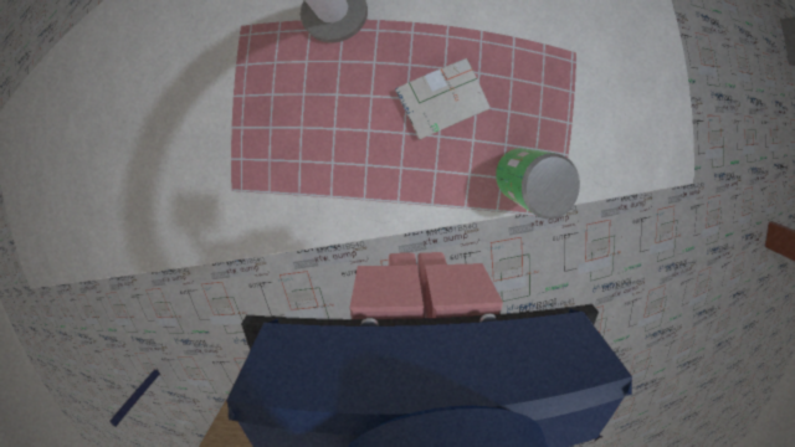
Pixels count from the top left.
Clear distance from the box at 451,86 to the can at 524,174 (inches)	2.5 inches
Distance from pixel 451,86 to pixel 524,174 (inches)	5.9 inches
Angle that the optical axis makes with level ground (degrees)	74 degrees
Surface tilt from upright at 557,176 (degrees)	90 degrees
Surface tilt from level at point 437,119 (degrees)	0 degrees
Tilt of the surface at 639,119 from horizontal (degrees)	0 degrees
